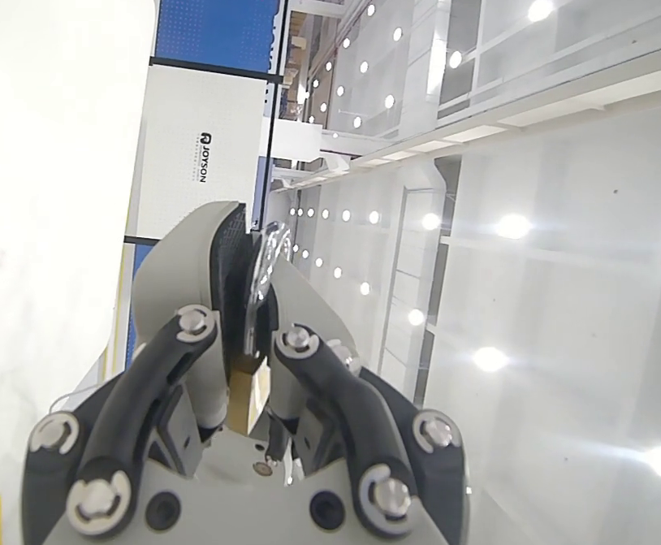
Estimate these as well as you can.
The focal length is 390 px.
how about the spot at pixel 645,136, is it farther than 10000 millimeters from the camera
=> no
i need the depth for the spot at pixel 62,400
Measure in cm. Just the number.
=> 44.7
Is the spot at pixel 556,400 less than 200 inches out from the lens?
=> no
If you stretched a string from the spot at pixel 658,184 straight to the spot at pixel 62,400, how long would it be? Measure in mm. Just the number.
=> 6997
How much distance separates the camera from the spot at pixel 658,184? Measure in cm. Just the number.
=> 554.6
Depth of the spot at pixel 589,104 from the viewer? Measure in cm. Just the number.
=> 550.0
